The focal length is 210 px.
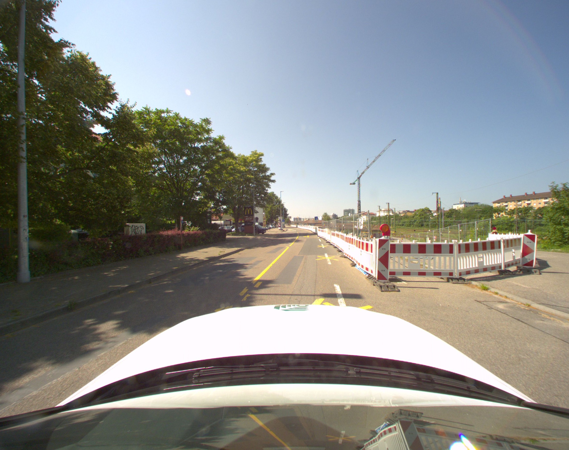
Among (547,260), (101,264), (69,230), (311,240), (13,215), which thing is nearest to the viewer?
(13,215)

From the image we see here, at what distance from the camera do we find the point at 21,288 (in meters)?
4.99

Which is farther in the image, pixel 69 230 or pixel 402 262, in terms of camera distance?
pixel 69 230

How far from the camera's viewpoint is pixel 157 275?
21.4 ft

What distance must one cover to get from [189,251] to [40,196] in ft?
22.7

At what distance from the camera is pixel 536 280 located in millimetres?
5487

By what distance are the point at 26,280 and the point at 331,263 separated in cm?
901

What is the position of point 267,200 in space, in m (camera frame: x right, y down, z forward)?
(-3.60, -3.95, 37.37)

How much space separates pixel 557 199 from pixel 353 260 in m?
19.3

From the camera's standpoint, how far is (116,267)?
307 inches

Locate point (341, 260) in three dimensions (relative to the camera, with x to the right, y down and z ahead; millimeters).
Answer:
(2227, 1543, 8940)

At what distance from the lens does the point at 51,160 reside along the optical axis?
22.0ft

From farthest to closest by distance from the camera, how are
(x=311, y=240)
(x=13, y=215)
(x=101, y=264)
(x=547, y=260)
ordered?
(x=311, y=240) → (x=547, y=260) → (x=101, y=264) → (x=13, y=215)

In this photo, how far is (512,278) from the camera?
228 inches

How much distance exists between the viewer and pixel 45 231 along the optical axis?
11.4 metres

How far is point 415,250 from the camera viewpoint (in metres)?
5.77

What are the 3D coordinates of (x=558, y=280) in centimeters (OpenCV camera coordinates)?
(682, 142, 538)

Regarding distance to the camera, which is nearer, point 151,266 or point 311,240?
point 151,266

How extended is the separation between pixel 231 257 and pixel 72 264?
18.8ft

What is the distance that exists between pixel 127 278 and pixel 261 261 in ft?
15.4

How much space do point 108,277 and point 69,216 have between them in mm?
4325

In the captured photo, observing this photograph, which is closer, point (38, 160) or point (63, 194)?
point (38, 160)

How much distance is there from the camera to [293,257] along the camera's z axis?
1020 cm
